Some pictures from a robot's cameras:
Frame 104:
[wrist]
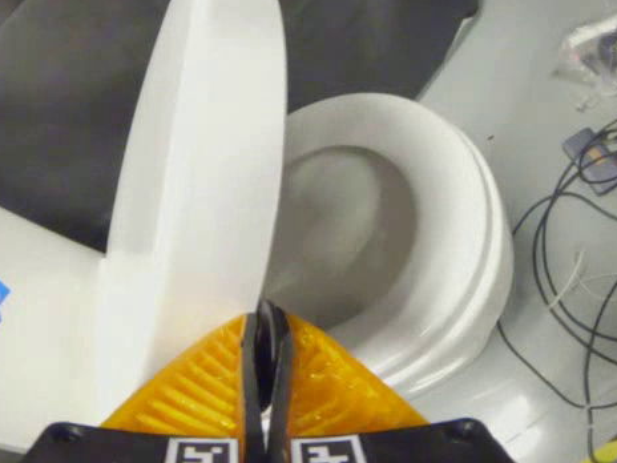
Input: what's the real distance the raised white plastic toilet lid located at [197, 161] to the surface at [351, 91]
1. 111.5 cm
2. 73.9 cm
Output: 2
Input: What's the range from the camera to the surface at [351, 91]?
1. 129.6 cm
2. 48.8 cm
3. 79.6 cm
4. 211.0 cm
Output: 3
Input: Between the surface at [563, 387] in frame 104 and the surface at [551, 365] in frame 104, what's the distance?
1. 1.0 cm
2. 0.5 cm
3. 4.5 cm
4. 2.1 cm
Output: 3
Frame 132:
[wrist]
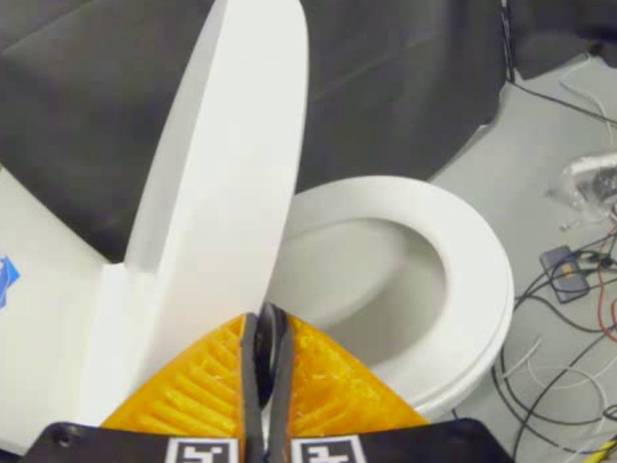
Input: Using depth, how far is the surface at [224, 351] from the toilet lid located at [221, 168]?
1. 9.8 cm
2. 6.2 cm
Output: 2
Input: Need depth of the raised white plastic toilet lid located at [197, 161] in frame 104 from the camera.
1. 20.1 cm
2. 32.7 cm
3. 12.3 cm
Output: 3
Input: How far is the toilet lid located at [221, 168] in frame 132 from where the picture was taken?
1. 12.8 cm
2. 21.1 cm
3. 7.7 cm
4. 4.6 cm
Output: 1
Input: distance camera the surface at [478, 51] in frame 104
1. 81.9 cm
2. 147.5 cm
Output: 1
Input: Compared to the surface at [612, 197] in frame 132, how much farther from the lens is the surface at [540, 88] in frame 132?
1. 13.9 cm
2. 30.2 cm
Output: 2
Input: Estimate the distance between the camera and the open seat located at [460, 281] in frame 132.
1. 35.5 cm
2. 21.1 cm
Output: 1
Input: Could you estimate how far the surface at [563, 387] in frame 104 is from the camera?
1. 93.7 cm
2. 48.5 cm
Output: 2
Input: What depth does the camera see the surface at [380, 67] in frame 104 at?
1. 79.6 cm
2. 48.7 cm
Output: 1
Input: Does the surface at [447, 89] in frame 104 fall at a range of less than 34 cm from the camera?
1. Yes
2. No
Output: 2
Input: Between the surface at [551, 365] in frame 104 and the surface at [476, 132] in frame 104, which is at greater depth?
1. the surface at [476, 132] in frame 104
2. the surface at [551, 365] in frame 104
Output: 1
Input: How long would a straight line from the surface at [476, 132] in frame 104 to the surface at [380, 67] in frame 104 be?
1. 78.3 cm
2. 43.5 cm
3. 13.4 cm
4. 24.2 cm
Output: 4
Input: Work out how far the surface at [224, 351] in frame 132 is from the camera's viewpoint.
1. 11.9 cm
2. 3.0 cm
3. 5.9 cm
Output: 1
